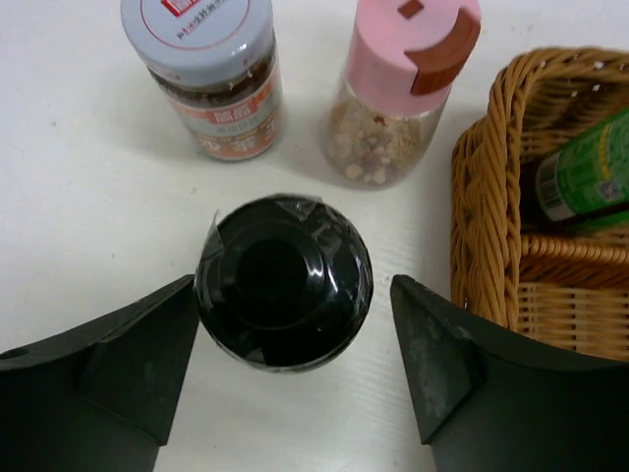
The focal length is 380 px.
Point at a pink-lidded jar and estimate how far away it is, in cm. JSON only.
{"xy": [411, 46], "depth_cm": 13.7}
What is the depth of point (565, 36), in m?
0.259
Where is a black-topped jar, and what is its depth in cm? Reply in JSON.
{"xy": [285, 279], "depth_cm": 11.3}
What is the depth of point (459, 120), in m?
0.247
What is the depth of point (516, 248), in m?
0.169
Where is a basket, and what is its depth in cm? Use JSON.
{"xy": [557, 290], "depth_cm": 21.9}
